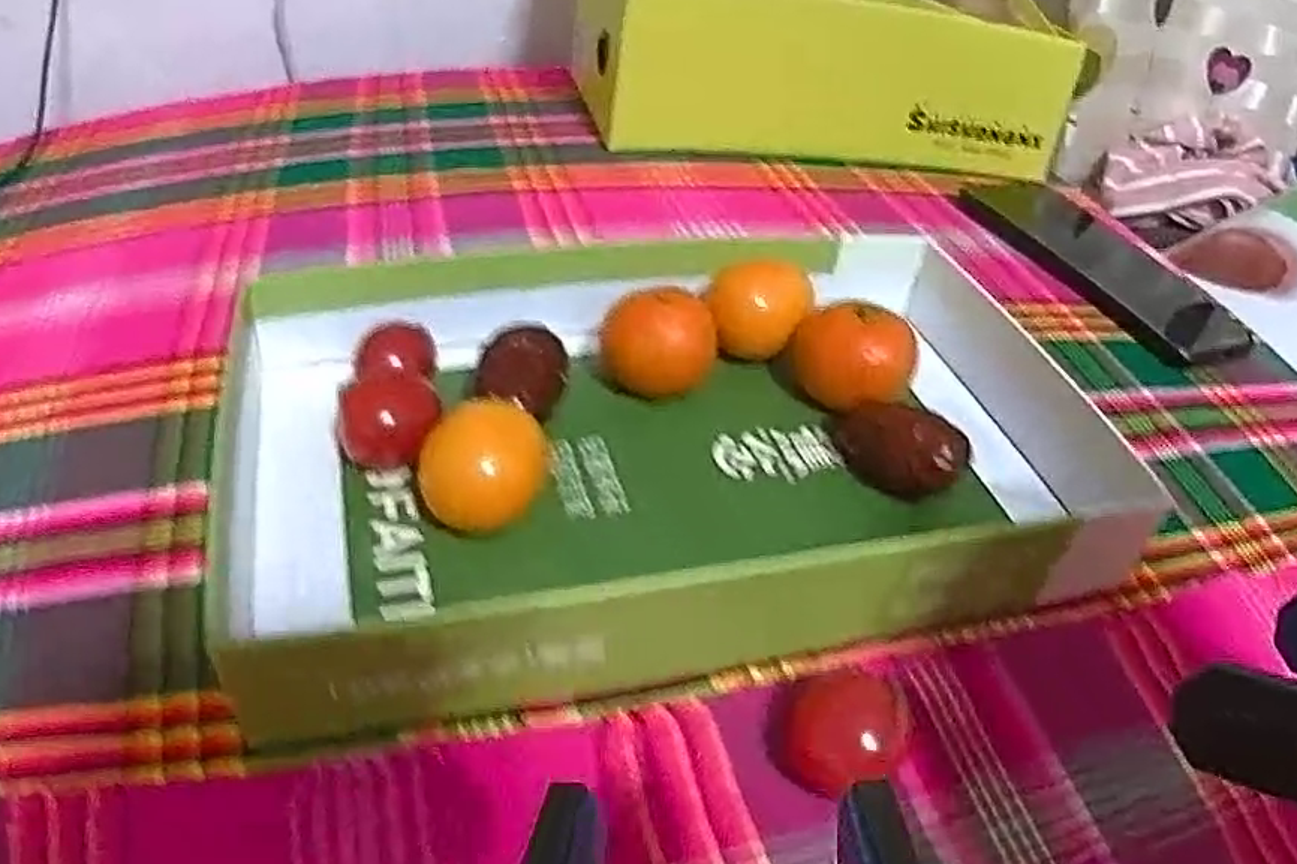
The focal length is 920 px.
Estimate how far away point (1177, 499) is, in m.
0.298
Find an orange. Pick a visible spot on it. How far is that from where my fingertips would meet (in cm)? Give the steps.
Where the fingertips would meet: at (715, 810), depth: about 13.1 cm
Orange: at (655, 333), depth: about 26.8 cm
Forward = object depth - fingertip depth = 26.8 - 13.1 = 13.7 cm
Right of the fingertips: about -1.8 cm
Down from the fingertips: about -10.5 cm
Straight-line distance = sqrt(forward^2 + right^2 + down^2) = sqrt(13.7^2 + (-1.8)^2 + (-10.5)^2) = 17.4 cm
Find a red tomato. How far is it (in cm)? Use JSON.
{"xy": [388, 414], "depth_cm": 23.6}
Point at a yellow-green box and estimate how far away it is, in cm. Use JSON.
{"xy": [755, 8], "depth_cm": 39.5}
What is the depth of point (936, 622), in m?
0.235
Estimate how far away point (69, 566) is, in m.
0.208
